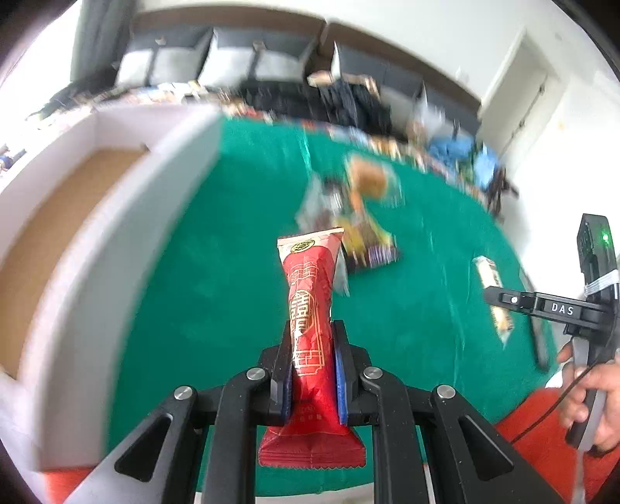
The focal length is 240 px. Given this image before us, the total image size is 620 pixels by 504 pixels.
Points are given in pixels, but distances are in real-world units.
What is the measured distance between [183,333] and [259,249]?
0.133 m

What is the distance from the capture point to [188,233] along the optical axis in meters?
0.262

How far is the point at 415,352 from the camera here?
257 millimetres

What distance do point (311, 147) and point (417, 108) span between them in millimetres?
1121

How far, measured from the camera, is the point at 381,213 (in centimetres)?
41.5

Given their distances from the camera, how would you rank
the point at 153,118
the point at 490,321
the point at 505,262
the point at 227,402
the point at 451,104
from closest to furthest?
1. the point at 227,402
2. the point at 153,118
3. the point at 490,321
4. the point at 505,262
5. the point at 451,104

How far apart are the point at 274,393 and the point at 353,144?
67.8 centimetres

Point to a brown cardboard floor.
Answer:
[66,217]

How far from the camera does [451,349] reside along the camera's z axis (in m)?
0.276

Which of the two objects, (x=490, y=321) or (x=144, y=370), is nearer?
(x=144, y=370)

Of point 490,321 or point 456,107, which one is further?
point 456,107

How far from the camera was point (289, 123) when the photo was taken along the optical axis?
2.576 ft

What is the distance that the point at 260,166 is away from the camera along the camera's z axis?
15.62 inches

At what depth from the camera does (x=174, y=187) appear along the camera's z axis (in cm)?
23.1

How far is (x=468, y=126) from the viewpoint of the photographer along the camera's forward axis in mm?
1193

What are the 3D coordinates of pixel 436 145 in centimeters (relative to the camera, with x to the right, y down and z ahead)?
(76.5, -74.5, 120.9)

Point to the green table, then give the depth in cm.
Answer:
(217, 279), 24.0 cm

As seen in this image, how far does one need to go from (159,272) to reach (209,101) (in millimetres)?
915

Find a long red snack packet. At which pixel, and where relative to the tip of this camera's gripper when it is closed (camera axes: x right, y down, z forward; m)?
(310,310), offset (-0.001, -0.016, -0.030)

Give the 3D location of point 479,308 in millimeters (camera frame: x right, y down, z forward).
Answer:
(300, 77, 350)
